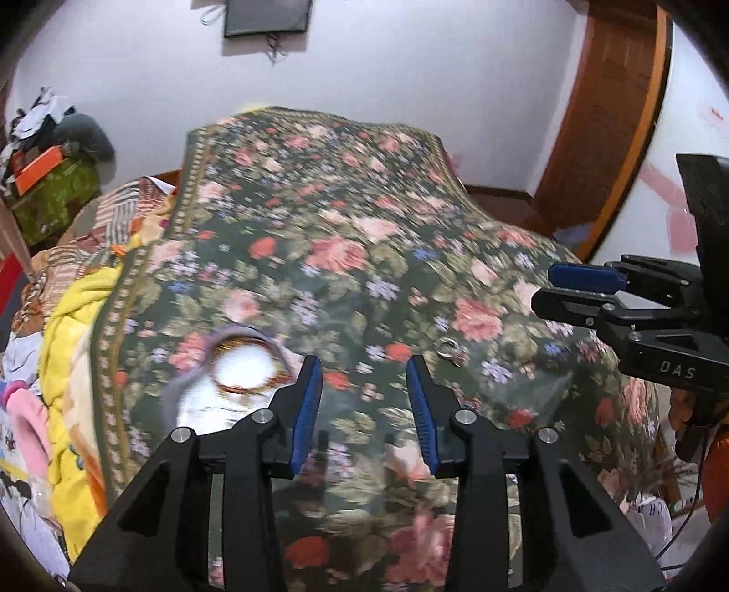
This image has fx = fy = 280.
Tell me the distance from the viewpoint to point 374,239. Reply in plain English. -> Point 374,239 has a depth from the camera of 30.7 centimeters.
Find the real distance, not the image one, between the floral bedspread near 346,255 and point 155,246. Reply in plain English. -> The 3D distance between the floral bedspread near 346,255 and point 155,246 comes to 24.7 centimeters.
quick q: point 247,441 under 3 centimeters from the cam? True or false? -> false
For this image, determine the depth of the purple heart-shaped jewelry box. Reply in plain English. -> Seen from the camera, the purple heart-shaped jewelry box lies at a depth of 16.1 centimeters.
